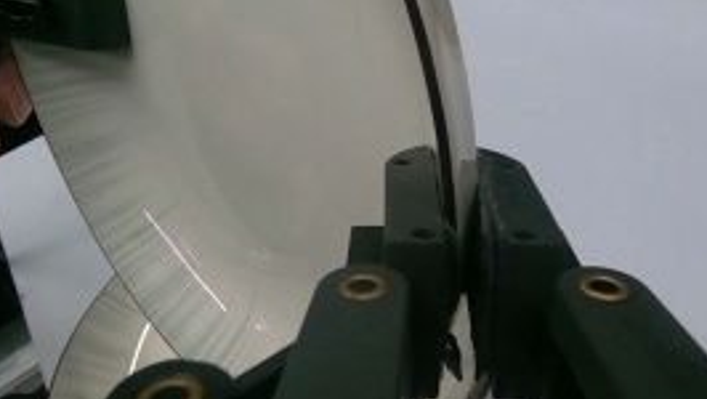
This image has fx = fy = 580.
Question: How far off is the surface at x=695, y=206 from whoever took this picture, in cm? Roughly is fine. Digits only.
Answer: 25

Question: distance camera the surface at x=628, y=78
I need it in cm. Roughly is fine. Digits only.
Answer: 34

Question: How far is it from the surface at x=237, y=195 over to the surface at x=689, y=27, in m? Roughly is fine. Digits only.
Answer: 0.34

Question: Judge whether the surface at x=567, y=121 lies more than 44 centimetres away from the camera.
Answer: No

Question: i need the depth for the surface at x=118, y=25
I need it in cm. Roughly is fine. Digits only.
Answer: 18

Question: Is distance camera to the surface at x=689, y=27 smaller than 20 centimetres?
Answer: No

